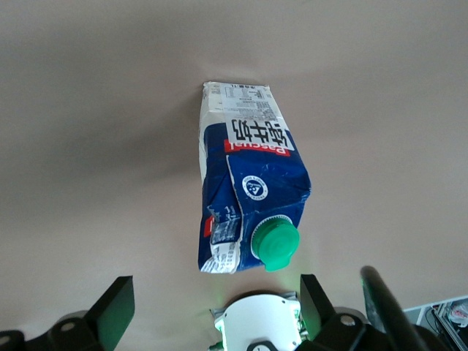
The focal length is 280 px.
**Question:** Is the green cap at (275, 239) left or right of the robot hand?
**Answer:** right

